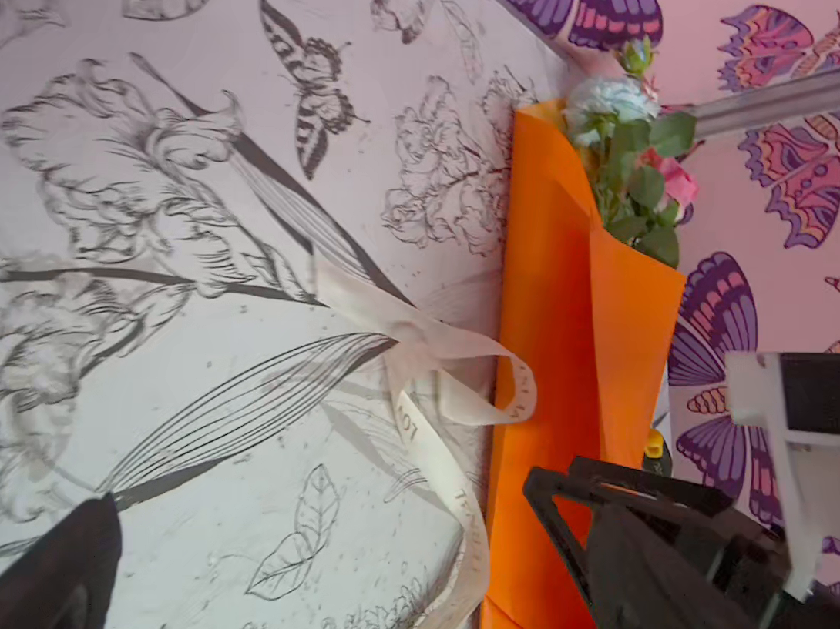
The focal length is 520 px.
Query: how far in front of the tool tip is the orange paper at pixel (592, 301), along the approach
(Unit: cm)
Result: 24.3cm
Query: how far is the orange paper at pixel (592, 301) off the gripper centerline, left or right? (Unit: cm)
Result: 17.4cm to the right
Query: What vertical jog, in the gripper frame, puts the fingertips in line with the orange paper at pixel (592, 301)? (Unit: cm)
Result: 11.3cm down
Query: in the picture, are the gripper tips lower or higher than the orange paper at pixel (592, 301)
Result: lower
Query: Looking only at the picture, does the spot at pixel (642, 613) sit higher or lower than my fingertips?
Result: lower
